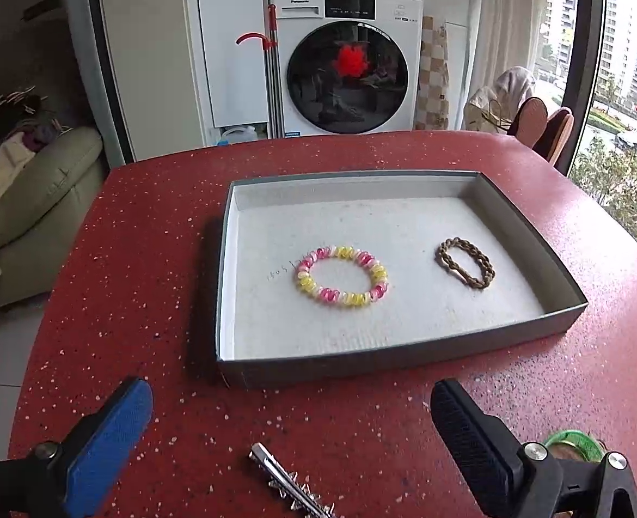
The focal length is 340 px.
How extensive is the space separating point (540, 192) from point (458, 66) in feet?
4.206

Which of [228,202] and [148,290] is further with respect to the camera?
[228,202]

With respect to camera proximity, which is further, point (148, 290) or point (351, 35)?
point (351, 35)

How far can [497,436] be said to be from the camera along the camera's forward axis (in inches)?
2.85

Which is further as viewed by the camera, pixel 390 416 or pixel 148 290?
pixel 148 290

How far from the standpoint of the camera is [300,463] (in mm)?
167

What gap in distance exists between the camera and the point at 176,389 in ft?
0.652

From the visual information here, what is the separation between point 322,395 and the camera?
20.0 centimetres

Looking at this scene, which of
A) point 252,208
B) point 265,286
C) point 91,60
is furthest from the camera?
point 91,60

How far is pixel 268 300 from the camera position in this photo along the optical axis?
254 millimetres

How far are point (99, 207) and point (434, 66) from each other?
56.39 inches

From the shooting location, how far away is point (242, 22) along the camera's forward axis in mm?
1012

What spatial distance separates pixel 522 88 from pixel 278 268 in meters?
1.112

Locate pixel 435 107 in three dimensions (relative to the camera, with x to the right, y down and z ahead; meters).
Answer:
(0.550, -0.702, 1.378)

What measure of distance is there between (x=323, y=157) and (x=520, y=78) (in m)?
0.936

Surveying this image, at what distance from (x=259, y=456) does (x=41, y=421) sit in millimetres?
174

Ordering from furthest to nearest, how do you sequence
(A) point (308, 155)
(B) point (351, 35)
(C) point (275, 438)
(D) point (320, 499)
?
1. (B) point (351, 35)
2. (A) point (308, 155)
3. (C) point (275, 438)
4. (D) point (320, 499)

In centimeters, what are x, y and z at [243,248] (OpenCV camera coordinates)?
(-6.9, -1.0, 30.2)

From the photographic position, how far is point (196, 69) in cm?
90.6

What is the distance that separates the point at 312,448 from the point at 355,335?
0.085 meters

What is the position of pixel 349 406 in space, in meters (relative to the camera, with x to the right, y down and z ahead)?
(0.021, 0.091, 0.195)

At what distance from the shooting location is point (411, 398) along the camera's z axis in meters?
0.198

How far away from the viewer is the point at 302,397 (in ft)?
0.653
